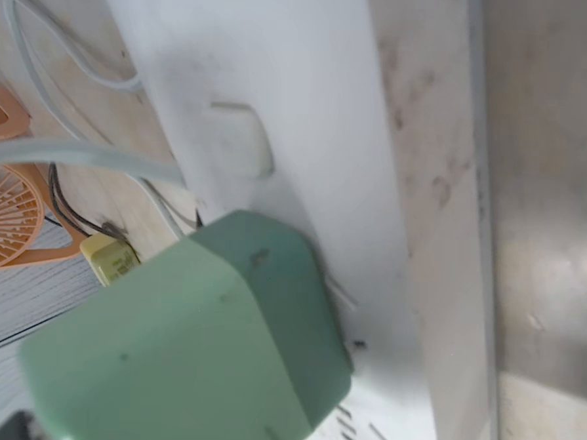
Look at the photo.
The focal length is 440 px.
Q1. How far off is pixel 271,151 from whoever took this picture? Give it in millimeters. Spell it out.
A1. seventy-three millimetres

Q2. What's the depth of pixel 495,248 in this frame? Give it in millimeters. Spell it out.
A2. eighty-one millimetres

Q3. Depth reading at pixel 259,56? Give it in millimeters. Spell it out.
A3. sixty-four millimetres

